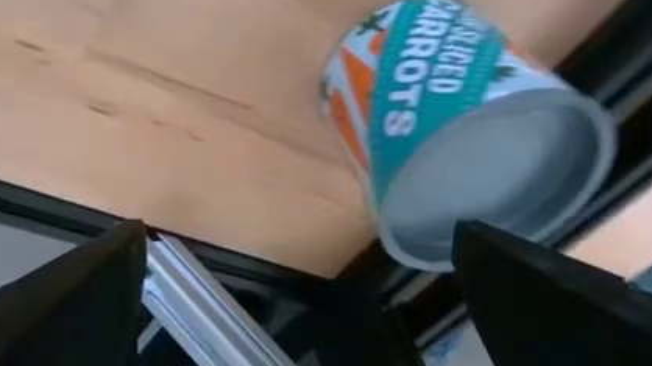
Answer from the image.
depth reading for the surface at 543,145 (cm): 14.6
the surface at 322,195 depth (cm): 21.3
sensor-to-surface at 573,158 distance (cm): 15.0
camera depth of the surface at 478,271 (cm): 10.4
nearest to cam (the surface at 134,256|the surface at 601,249): surface at 134,256
the surface at 95,324 distance from lens (cm): 7.8
the surface at 573,158 distance from the surface at 543,145 (cm): 1.1
